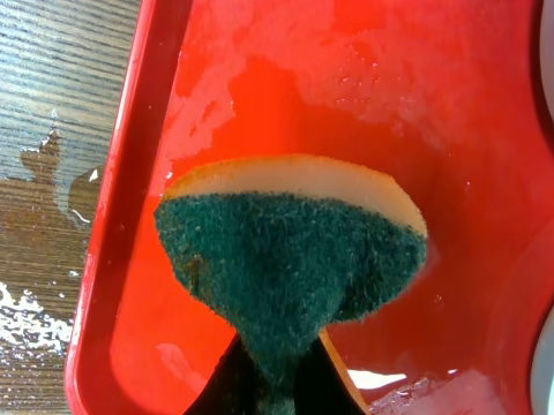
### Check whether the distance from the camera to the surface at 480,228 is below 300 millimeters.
yep

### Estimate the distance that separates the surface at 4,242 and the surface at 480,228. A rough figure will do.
204 millimeters

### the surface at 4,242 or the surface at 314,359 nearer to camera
the surface at 314,359

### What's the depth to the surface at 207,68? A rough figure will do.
137 millimeters

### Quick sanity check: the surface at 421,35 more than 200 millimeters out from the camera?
nope

